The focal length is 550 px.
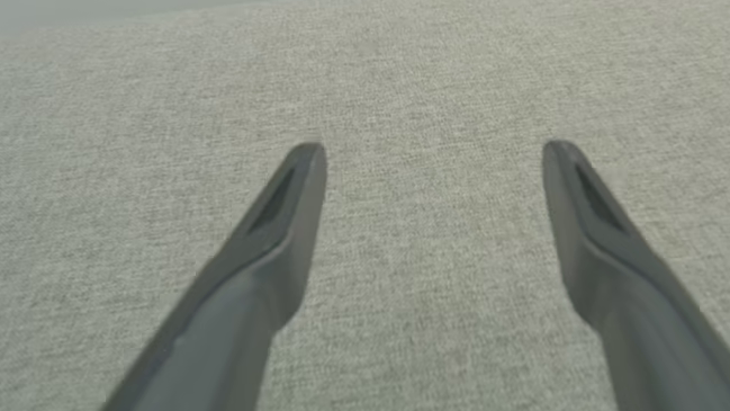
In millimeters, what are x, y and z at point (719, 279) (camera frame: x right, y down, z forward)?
(94, 20, 141)

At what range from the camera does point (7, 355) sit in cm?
15.2

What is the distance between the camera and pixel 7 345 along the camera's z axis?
155mm

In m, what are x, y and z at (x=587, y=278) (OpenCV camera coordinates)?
(0.033, 0.011, 0.081)

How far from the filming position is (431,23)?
0.257 metres

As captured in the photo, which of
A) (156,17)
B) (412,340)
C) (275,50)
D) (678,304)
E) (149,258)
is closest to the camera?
(678,304)

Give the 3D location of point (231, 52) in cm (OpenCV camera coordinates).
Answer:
(-6.2, -7.2, 25.4)

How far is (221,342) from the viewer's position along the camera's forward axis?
2.82 inches

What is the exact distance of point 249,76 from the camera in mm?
234

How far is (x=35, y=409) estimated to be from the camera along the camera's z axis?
0.465 ft

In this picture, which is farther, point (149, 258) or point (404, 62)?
point (404, 62)

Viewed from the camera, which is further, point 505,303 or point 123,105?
point 123,105

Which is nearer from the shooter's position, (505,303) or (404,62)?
(505,303)

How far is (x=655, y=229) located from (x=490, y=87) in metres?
0.084

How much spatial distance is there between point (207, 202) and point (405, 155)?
0.066 meters

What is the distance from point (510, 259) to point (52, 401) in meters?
0.119

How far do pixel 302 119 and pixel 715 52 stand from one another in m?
0.175

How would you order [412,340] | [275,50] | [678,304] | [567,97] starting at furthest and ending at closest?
[275,50]
[567,97]
[412,340]
[678,304]

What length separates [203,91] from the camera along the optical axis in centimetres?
22.8

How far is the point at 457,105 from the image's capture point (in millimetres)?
202

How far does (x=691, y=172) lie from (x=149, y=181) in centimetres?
17.8

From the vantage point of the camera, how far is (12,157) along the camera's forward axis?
20.9 cm

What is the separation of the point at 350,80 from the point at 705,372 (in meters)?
0.181
